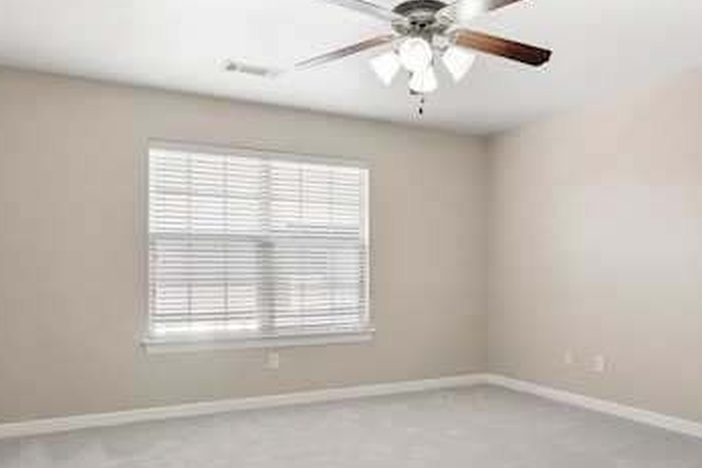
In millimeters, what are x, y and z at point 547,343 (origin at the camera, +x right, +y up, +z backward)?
(1759, -982, -5471)

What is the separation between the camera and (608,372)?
191 inches

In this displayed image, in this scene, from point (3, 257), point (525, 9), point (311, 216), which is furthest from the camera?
point (311, 216)

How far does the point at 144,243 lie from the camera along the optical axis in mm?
4892

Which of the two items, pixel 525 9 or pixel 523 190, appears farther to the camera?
pixel 523 190

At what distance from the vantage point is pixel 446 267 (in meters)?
6.10

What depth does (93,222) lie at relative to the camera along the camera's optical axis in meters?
4.75

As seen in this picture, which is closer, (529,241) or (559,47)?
(559,47)

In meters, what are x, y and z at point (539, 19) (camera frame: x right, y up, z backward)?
(1.06, 1.20, -3.51)

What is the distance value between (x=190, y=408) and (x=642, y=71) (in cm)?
419

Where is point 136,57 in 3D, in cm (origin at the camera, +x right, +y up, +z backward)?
(-140, 115, -429)

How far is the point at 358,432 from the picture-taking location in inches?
170

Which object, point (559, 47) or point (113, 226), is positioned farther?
point (113, 226)

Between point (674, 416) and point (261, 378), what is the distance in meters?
3.18

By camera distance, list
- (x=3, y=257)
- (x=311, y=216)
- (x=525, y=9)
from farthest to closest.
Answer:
1. (x=311, y=216)
2. (x=3, y=257)
3. (x=525, y=9)

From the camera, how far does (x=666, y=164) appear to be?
14.7 ft

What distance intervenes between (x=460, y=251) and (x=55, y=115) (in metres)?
3.67

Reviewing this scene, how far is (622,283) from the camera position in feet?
15.7

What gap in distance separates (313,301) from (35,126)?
2.49 meters

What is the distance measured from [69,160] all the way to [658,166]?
430 centimetres

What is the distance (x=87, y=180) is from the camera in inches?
187

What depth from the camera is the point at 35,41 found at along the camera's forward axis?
13.2 feet

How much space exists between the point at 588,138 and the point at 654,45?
4.40ft
